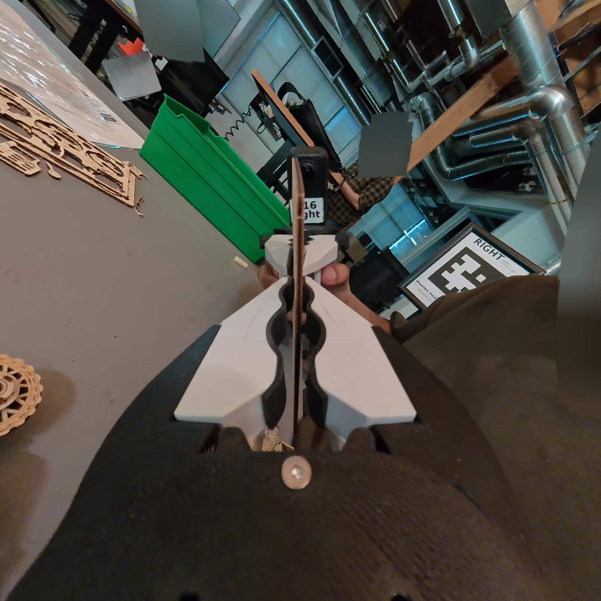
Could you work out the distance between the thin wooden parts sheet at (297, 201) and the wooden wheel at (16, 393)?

around 13.8 centimeters

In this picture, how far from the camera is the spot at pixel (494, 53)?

around 216.0 centimeters

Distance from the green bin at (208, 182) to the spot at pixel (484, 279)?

around 79.9 centimeters

